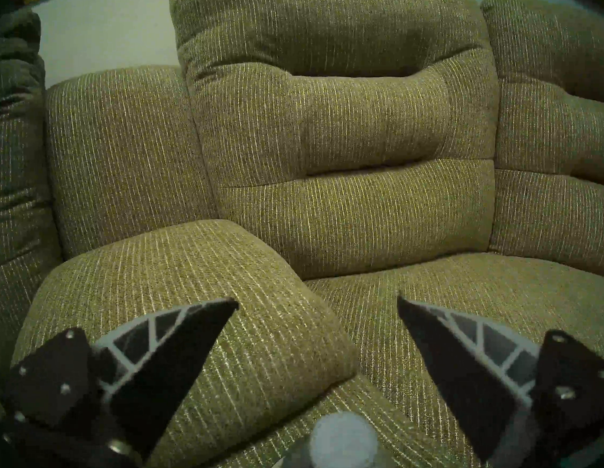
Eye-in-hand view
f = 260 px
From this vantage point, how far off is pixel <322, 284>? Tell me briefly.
Roughly 49.9 cm from the viewpoint.
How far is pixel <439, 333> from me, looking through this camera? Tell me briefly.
About 8.3 cm.
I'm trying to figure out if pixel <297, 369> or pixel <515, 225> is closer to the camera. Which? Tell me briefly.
Pixel <297, 369> is the nearer one.
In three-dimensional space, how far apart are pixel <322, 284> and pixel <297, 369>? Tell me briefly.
Straight line: 29.9 cm.
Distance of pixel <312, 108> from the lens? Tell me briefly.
Approximately 46.4 cm.
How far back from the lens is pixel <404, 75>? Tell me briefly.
53.7 cm, roughly.
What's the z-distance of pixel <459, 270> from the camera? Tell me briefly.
It's 49.4 cm away.
